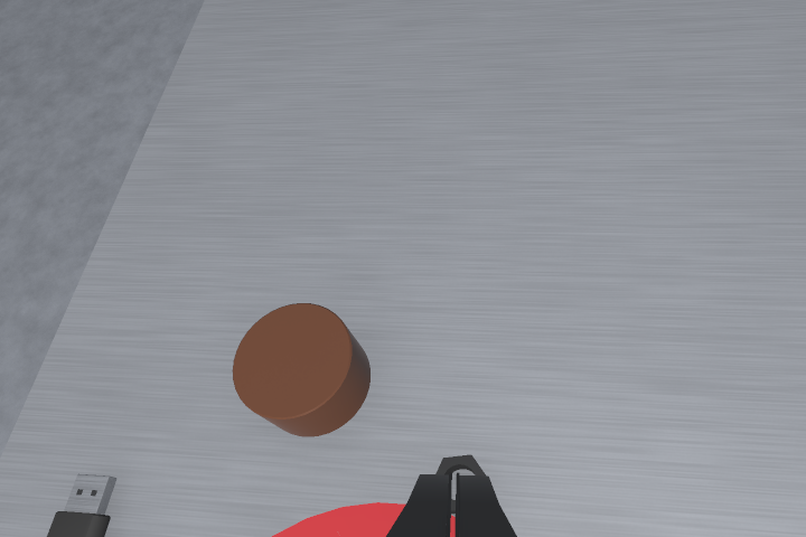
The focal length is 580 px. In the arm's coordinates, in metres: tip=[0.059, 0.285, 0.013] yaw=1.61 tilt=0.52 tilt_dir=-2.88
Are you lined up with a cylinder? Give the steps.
Cylinder: pixel (301, 370)
Going straight down, the gripper lands at: (474, 516)
Gap right in the image ≈ -0.054 m
Gap up in the image ≈ 0.040 m
Image right, in the arm's axes = (cos(yaw), sin(yaw)) = (cos(1.61), sin(1.61)) = (-0.039, 0.999)
Image up, in the arm's axes = (-sin(yaw), cos(yaw)) = (-0.999, -0.039)
Move = gap right × image right + gap up × image up = -0.054 × (-0.039, 0.999) + 0.040 × (-0.999, -0.039) = (-0.038, -0.056) m
Goal = tip + move = (0.059, 0.285) + (-0.038, -0.056) = (0.021, 0.229) m
Length of the move = √((-0.038)² + (-0.056)²) = 0.068 m
Lined up (within 0.02 m)? 0.068 ≥ 0.02, so no
